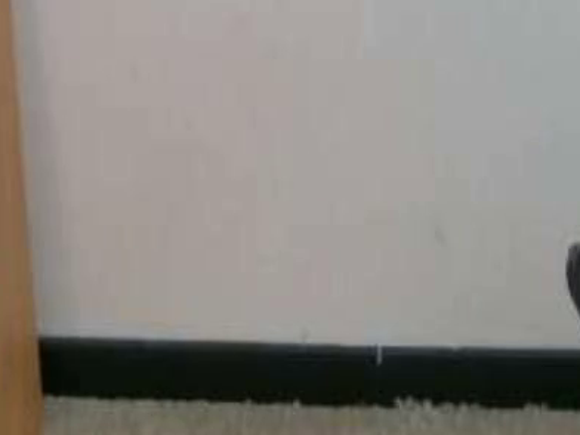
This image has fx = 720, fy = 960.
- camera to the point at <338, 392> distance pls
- roughly 0.775 m
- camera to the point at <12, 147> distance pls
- roughly 0.604 m
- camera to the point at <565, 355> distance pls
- roughly 0.787 m
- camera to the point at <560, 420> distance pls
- roughly 0.792 m
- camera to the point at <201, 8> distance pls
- roughly 0.636 m
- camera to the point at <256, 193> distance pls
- roughly 0.698 m
